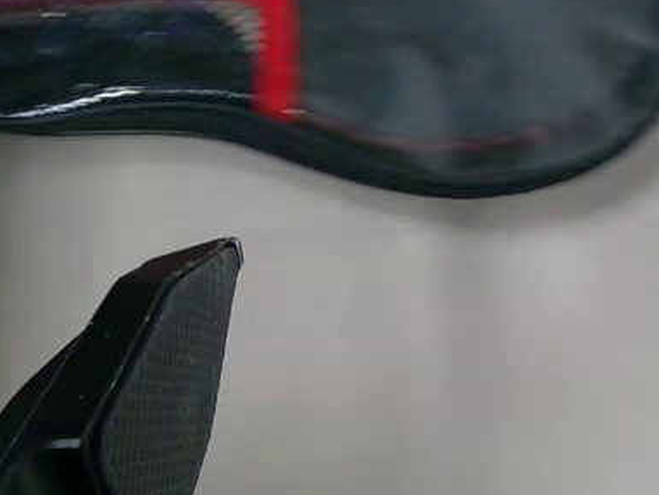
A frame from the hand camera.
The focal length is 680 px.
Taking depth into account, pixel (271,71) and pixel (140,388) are 17.4 centimeters apart.
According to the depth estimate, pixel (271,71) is 22.8 centimeters from the camera.
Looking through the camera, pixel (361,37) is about 23.3 centimeters away.
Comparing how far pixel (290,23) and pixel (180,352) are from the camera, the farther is pixel (290,23).
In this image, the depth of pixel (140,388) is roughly 6.9 centimeters.
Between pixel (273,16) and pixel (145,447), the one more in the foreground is pixel (145,447).
